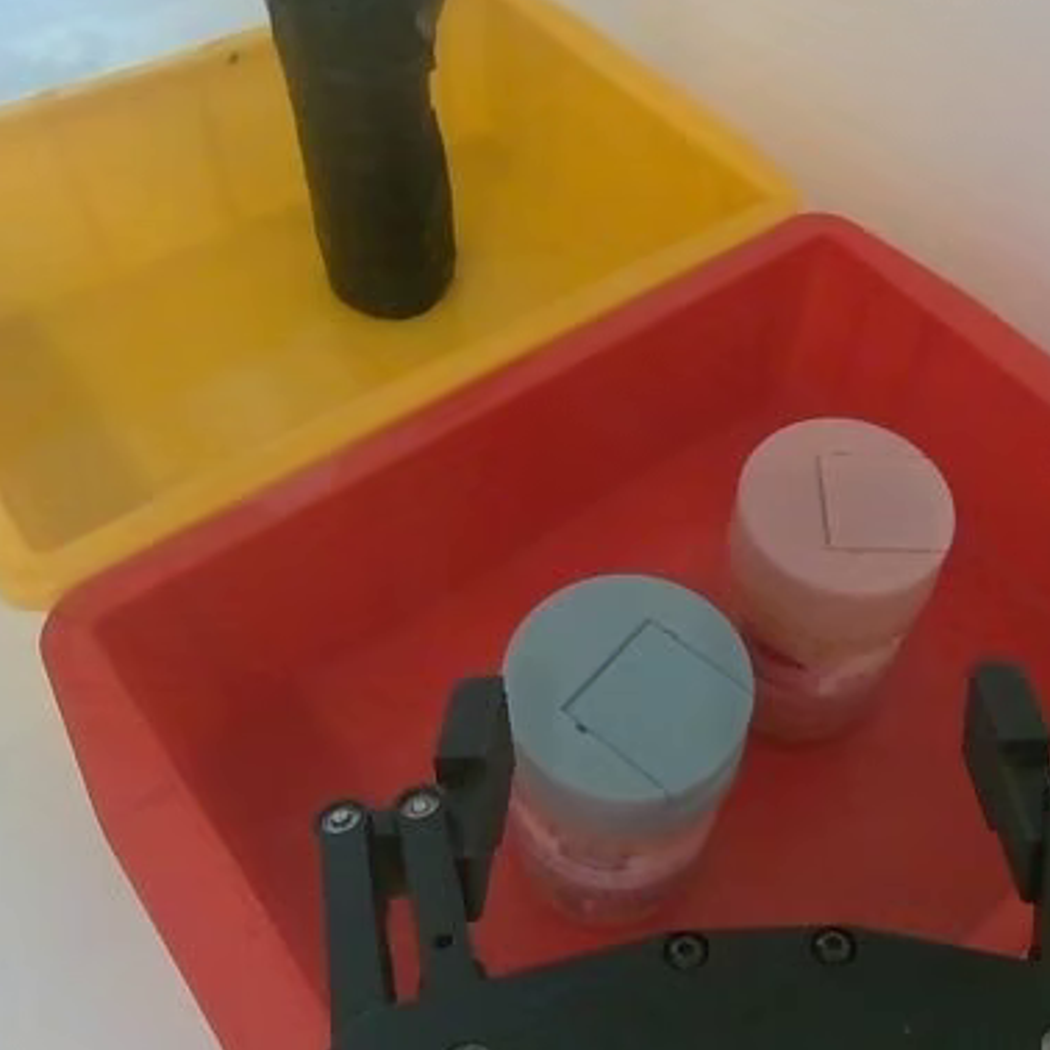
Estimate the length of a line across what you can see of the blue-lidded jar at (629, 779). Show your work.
Actual span ≈ 7.0 cm
Endpoints: (629, 576), (629, 893)
Span in the image = 893 - 576 = 317 px
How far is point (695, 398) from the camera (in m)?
0.337
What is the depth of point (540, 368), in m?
0.283
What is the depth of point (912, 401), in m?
0.333
